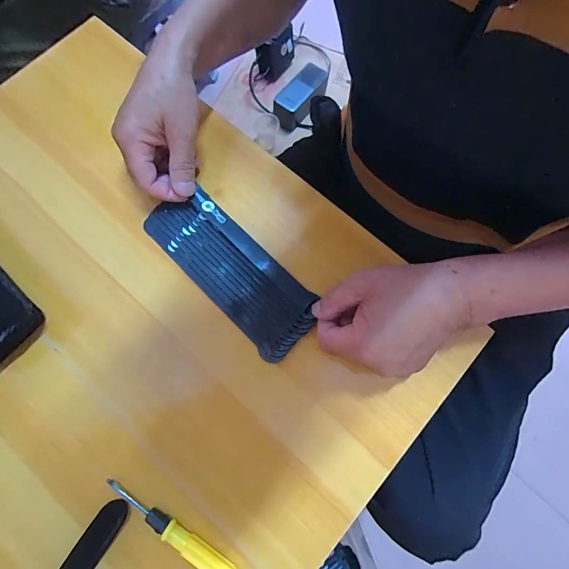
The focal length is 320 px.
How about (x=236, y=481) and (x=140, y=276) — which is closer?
(x=236, y=481)

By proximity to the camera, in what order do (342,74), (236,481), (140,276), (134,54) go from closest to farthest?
(236,481) < (140,276) < (134,54) < (342,74)

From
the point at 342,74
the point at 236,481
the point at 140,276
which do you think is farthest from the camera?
the point at 342,74

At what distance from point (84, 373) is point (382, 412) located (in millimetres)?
279

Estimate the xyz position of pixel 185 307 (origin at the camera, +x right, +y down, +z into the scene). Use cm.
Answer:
(-9.8, 2.4, 31.7)

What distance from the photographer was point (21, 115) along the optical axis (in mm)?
367

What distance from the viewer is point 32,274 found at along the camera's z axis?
0.347 metres

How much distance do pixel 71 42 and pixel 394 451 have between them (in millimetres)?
584

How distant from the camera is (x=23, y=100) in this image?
14.59 inches

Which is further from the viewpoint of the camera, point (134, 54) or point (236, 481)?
point (134, 54)

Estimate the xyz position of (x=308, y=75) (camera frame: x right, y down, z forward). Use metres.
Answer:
(0.049, -0.423, 0.652)

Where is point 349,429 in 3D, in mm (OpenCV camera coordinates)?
(59, 131, 290)

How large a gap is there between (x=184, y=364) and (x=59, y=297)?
159mm

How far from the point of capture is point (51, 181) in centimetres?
37.6

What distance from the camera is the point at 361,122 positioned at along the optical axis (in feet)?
1.132

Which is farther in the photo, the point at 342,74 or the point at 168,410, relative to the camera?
the point at 342,74

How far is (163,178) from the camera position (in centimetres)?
32.6

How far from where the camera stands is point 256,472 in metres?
0.276

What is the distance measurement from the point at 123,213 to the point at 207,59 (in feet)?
0.584

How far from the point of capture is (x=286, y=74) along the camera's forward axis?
71.0 cm

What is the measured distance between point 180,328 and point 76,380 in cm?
10.5

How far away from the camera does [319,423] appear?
291 millimetres

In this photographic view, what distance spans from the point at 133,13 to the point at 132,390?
0.650 meters
